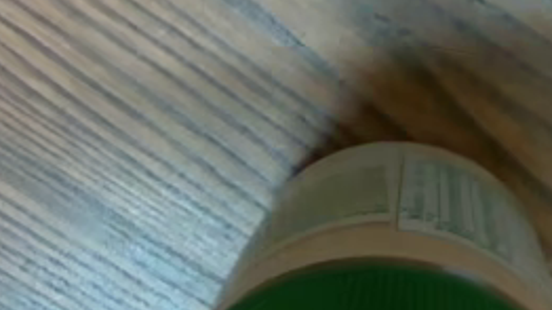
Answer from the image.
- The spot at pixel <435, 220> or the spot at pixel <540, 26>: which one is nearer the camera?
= spot at pixel <435, 220>
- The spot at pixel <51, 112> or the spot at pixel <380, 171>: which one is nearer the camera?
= spot at pixel <380, 171>
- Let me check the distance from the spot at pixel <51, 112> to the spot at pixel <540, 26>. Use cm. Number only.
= 10.9
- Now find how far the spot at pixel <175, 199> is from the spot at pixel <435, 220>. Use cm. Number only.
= 7.4
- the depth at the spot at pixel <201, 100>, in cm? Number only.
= 15.9
